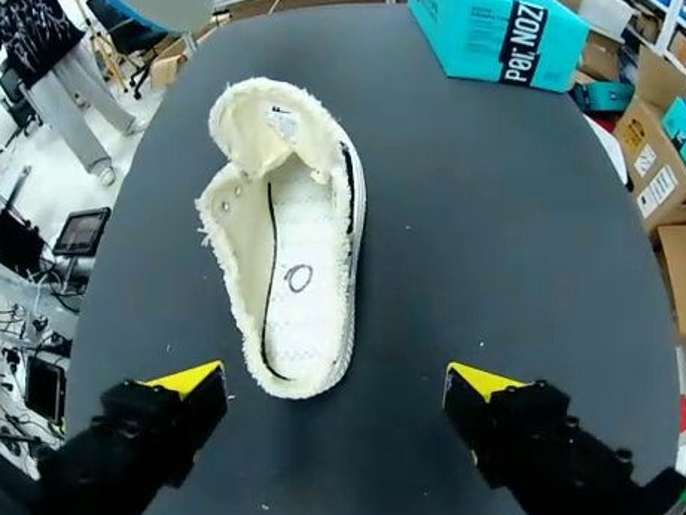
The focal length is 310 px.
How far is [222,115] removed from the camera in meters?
0.173

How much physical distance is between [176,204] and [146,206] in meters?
0.048

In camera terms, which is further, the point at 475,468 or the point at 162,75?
the point at 162,75

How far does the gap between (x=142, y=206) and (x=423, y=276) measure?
12.84 inches

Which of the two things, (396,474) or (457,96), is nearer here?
(396,474)

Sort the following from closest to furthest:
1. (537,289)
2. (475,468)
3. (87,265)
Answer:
(475,468) < (537,289) < (87,265)

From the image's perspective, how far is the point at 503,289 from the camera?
0.818 feet

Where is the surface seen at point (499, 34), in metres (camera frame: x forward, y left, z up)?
(0.307, -0.217, 0.299)

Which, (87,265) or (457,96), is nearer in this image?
(457,96)

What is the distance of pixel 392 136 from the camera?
33.5cm

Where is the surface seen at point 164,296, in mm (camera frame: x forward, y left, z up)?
(266, 172, -39)

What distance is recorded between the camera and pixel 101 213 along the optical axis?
0.854 metres

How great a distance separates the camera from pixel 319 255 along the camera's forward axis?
254 mm

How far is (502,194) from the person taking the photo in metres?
0.293

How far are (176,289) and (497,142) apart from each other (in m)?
0.391

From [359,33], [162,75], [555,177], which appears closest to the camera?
[555,177]

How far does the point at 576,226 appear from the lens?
27.2 centimetres

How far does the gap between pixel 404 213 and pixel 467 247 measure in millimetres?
68

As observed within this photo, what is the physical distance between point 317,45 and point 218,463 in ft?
1.954

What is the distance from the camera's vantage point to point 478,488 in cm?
17.9

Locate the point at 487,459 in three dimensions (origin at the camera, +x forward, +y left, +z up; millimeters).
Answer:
(65, -39, -54)

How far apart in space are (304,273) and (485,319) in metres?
0.156

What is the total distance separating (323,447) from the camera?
0.205m
